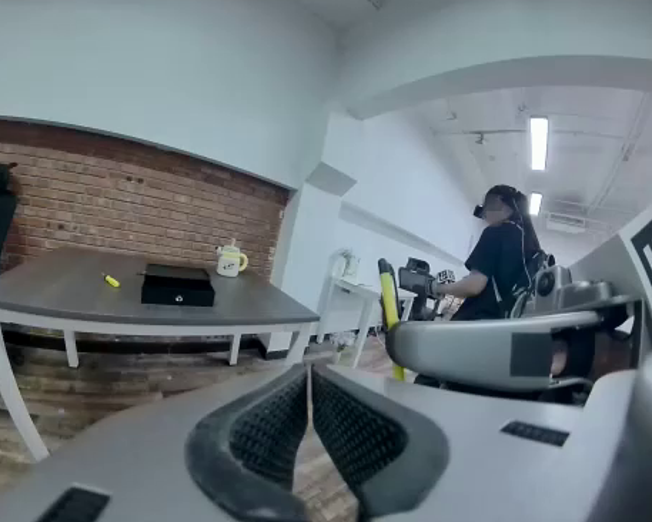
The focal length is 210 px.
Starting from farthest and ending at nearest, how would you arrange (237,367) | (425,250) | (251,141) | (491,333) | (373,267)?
(425,250), (373,267), (237,367), (251,141), (491,333)

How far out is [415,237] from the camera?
2.976 m

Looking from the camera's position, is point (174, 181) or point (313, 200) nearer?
point (174, 181)

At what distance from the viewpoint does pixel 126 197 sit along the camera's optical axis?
938 mm

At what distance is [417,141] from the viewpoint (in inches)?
102.24

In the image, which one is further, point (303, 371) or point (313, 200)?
point (313, 200)

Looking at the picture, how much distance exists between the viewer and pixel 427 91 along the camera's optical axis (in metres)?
1.141

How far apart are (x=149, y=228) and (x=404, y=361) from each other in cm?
149.7

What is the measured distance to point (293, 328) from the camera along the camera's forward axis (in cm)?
80.1

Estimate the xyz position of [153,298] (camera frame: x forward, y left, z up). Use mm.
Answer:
(530, 520, -116)

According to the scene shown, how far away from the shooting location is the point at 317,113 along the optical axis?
147.9 centimetres

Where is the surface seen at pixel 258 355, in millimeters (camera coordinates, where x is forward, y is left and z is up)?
(1639, 545, -791)

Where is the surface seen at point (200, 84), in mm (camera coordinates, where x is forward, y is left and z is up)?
(953, 732, 1077)

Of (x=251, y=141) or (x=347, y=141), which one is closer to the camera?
(x=251, y=141)

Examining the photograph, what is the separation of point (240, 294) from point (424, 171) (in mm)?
2976

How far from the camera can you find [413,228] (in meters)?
2.837

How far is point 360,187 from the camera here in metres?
2.035

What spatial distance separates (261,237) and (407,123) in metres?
2.318

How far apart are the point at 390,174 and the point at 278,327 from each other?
218.0cm

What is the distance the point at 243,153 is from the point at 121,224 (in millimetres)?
881

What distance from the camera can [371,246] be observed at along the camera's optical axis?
96.10 inches

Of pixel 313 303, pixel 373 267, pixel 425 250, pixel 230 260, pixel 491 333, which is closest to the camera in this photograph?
pixel 491 333

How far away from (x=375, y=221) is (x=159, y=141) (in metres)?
2.117
